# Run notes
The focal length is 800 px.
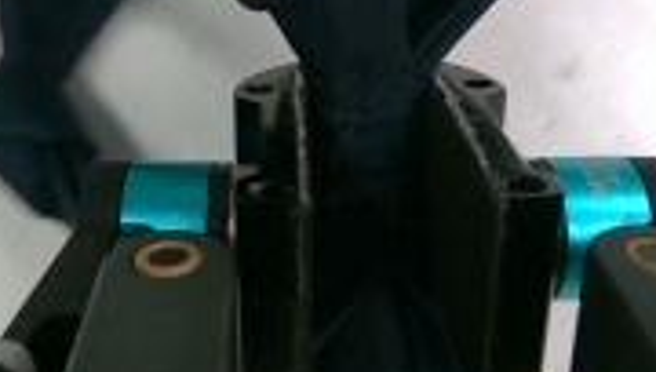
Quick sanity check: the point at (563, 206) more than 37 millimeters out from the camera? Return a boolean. true
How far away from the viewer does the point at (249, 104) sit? 96 millimeters
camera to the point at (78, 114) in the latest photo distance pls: 135 millimeters
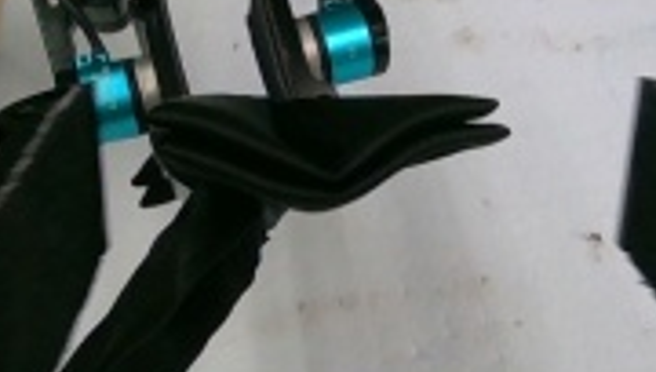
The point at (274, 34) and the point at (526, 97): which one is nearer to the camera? the point at (274, 34)
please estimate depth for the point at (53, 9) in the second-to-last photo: 126 millimeters
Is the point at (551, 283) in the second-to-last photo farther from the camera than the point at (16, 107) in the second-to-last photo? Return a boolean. false
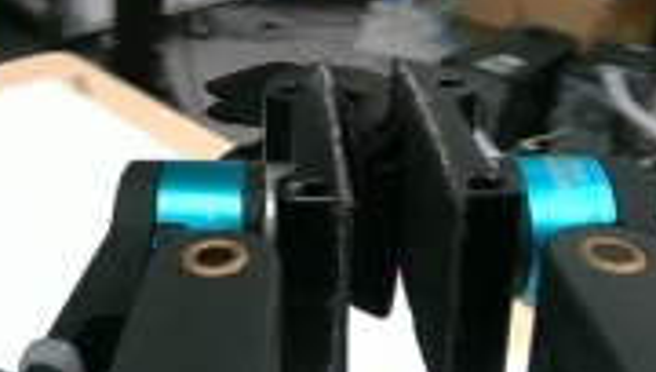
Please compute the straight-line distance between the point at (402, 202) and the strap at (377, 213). 5 millimeters
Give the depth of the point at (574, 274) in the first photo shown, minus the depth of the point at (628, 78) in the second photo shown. -293 millimeters
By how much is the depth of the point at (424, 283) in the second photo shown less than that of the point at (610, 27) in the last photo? 2113 millimeters
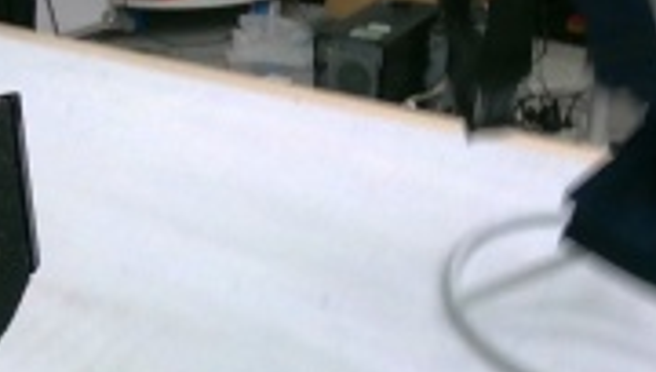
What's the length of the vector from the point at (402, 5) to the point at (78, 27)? 1197 millimeters
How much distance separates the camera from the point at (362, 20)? 1814 millimeters
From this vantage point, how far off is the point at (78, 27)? 2572 millimeters
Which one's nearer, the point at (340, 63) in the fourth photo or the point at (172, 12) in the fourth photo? the point at (340, 63) in the fourth photo
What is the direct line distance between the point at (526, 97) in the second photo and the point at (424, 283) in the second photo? 115 millimeters
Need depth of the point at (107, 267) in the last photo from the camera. 340 millimeters
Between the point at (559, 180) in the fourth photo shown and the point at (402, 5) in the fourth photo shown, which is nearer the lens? the point at (559, 180) in the fourth photo shown
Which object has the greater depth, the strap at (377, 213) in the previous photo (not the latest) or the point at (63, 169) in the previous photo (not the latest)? the point at (63, 169) in the previous photo (not the latest)
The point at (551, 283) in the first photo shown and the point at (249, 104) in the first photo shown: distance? 40 millimeters
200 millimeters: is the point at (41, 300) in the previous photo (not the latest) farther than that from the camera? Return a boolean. true
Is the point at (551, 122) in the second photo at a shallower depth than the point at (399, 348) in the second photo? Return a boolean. false
